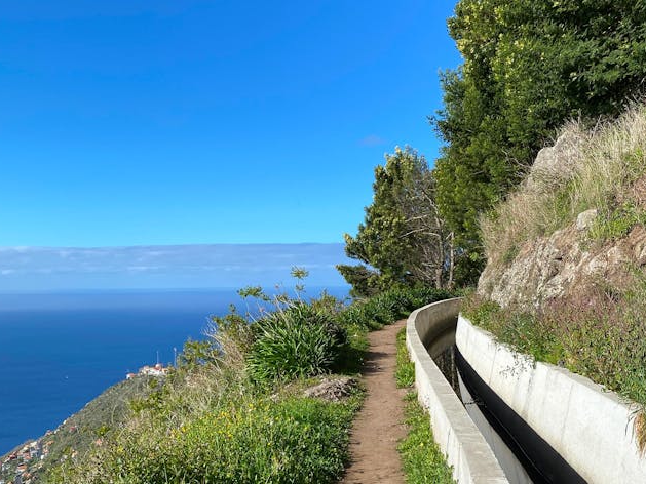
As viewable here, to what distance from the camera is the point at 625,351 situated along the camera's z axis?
22.8ft

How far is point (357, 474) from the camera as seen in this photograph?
6955 mm

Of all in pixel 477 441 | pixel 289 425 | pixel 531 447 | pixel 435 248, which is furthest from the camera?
pixel 435 248

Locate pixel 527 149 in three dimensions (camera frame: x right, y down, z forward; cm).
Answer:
(913, -415, 2409)

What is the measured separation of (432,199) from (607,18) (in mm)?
25851

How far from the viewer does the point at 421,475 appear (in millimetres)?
6523

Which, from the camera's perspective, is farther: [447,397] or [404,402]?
[404,402]

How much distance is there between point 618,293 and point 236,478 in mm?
6978

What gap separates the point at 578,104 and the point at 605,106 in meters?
0.82

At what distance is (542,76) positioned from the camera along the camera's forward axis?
1698cm

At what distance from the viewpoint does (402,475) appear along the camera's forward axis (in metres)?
6.83

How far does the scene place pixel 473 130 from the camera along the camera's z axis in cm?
2805

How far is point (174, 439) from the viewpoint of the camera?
278 inches

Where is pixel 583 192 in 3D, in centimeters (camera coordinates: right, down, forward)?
(616, -118, 1274)

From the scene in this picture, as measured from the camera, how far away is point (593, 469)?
6.76 m

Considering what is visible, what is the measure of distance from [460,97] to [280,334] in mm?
21377

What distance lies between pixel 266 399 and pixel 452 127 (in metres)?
23.5

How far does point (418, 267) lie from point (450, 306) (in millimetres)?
16804

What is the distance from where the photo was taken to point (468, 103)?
89.7 ft

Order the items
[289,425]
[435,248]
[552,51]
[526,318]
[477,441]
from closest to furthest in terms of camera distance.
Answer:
1. [477,441]
2. [289,425]
3. [526,318]
4. [552,51]
5. [435,248]

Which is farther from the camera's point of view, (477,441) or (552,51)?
(552,51)

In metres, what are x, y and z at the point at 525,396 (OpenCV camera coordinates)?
(3.68, 2.81, 9.81)
